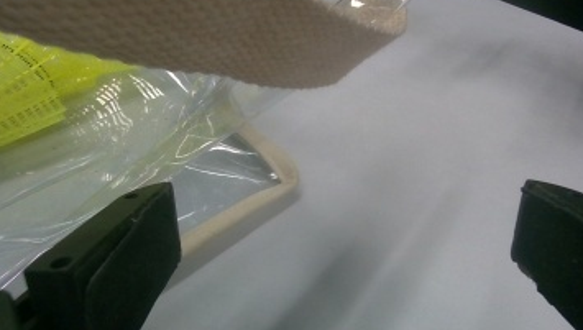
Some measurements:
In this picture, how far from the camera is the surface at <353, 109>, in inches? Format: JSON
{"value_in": 9.9}
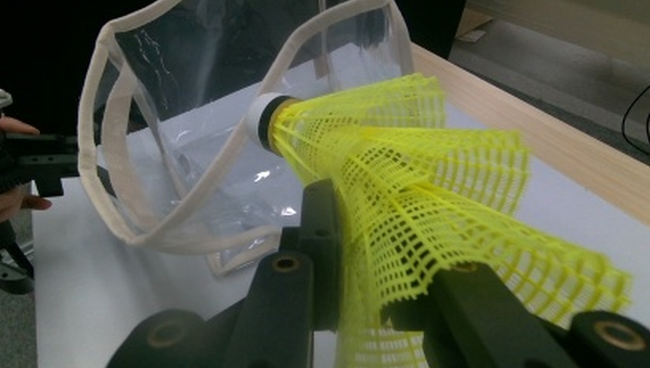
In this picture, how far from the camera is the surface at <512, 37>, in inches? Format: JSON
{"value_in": 74.0}
